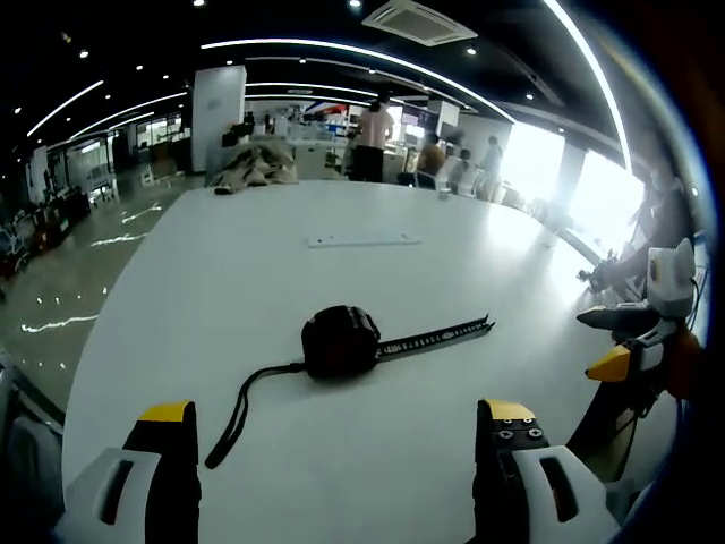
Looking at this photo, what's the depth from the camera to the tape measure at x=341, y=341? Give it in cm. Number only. 23.8
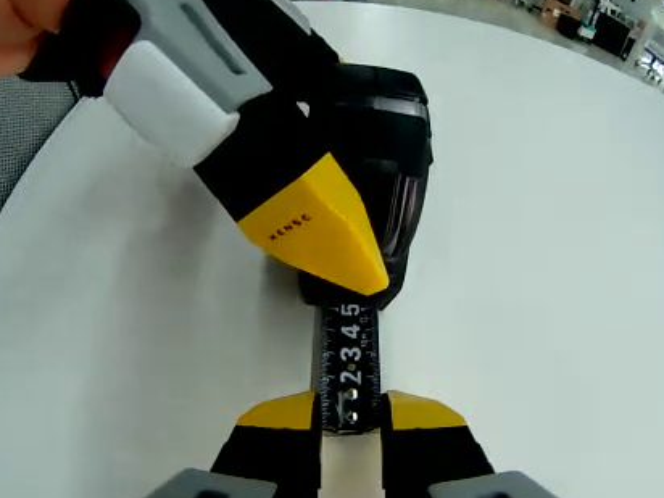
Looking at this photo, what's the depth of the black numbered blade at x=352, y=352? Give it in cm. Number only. 12.4
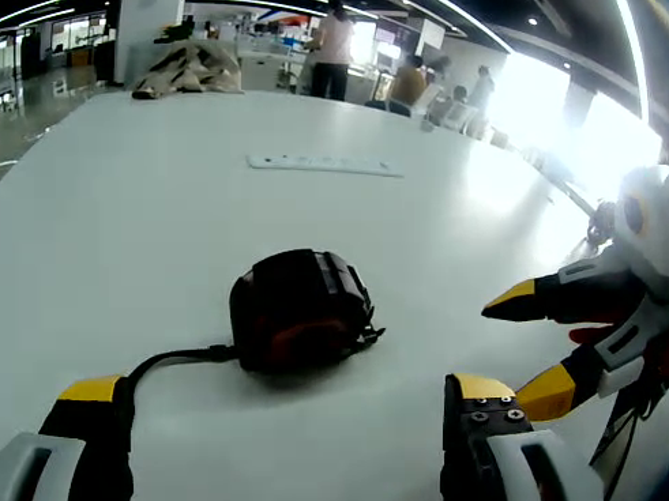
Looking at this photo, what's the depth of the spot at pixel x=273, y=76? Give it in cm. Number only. 265.4
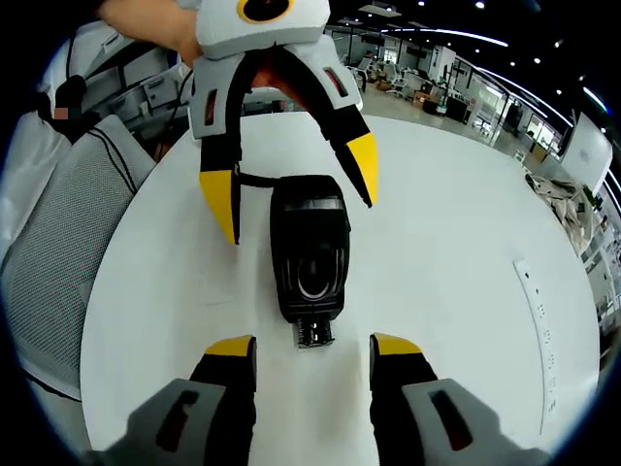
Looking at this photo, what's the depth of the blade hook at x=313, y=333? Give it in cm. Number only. 12.7
